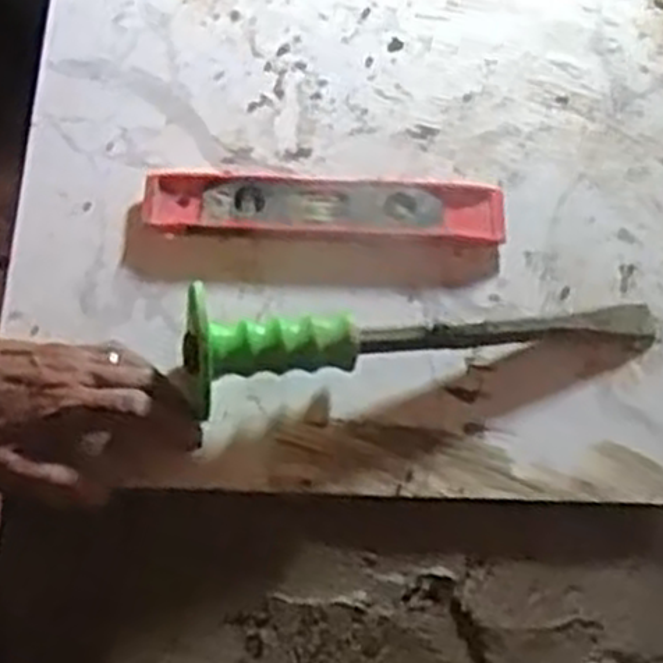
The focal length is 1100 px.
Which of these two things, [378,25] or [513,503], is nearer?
[513,503]

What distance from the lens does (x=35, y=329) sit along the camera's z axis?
65.8 centimetres

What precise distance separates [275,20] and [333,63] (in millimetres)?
55

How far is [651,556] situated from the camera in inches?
25.26

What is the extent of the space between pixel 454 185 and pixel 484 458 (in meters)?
0.175

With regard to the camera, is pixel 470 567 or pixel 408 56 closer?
pixel 470 567

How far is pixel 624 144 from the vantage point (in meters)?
0.739

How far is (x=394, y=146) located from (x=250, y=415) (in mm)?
209

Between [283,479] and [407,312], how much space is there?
126mm

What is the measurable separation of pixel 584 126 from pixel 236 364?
30.1 centimetres

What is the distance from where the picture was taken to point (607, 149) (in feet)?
2.424

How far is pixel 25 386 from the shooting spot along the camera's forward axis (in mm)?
596

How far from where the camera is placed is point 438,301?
26.82 inches

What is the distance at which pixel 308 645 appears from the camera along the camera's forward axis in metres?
0.615

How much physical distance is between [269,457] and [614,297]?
0.776 ft

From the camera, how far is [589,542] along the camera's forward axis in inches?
25.24

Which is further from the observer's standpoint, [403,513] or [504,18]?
[504,18]

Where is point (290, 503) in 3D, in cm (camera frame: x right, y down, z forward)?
(-2.4, 9.6, 63.4)

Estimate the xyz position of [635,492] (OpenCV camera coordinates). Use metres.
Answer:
(0.172, 0.089, 0.647)

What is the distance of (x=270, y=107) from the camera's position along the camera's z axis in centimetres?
73.0

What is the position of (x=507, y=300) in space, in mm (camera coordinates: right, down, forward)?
(109, -20, 689)
